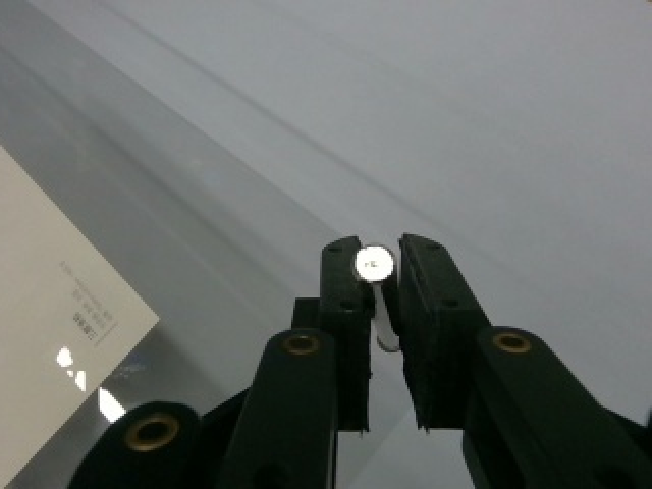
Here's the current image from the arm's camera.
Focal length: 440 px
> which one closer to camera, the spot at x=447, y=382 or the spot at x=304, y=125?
The spot at x=447, y=382.
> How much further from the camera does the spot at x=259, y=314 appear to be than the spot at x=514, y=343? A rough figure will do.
13 centimeters.
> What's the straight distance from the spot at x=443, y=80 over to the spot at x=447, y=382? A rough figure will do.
22 centimeters.
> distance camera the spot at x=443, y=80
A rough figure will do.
25 centimeters.
